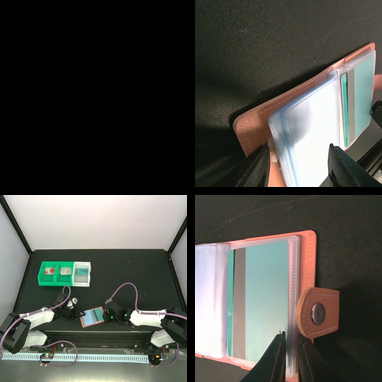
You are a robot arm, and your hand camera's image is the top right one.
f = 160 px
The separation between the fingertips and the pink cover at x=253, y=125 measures 1.3 inches.
